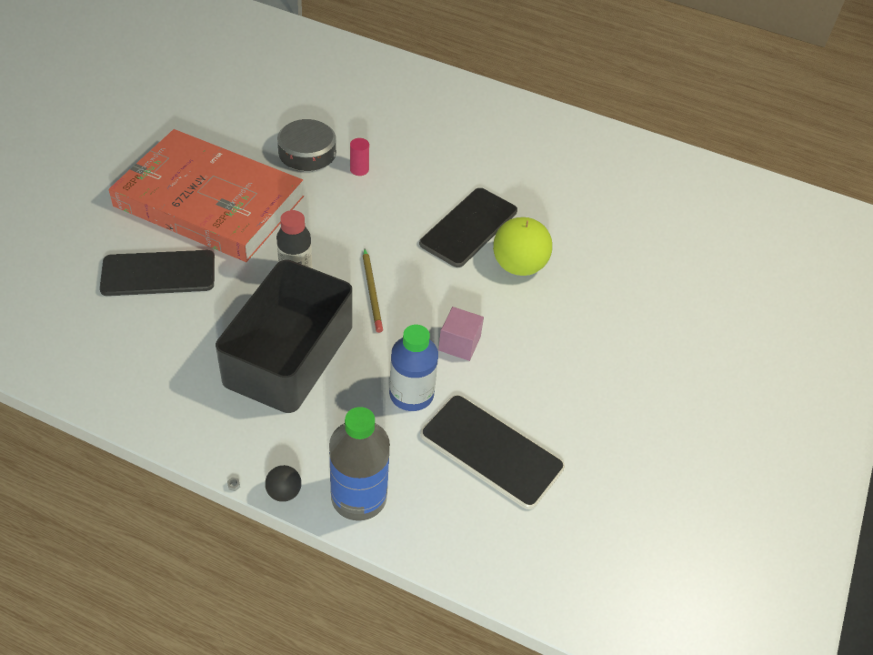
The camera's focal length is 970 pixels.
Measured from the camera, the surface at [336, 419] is one hundred fifteen centimetres away.
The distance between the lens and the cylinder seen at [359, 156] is one hundred thirty-nine centimetres.
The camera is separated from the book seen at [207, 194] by one hundred thirty-three centimetres.
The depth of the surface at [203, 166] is one hundred thirty-six centimetres.
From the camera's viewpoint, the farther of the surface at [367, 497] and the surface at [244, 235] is the surface at [244, 235].
